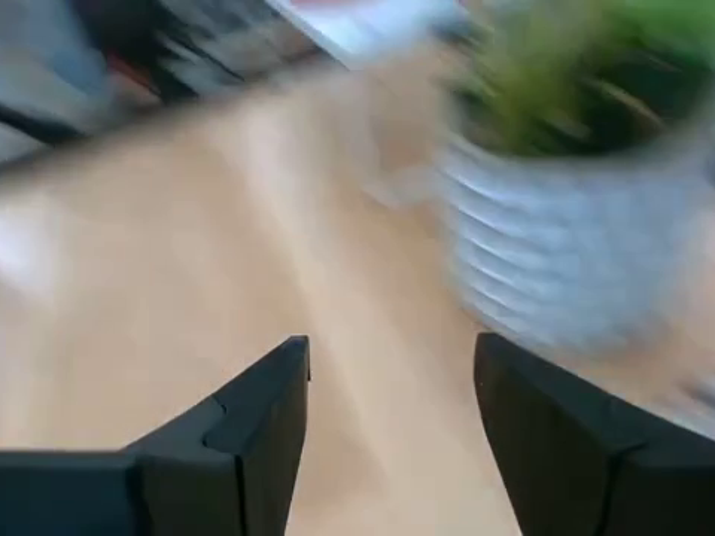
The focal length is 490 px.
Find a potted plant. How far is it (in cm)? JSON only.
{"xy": [589, 96], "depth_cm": 19.1}
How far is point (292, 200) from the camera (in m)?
0.432
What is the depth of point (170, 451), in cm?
5.7
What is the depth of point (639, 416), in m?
0.067
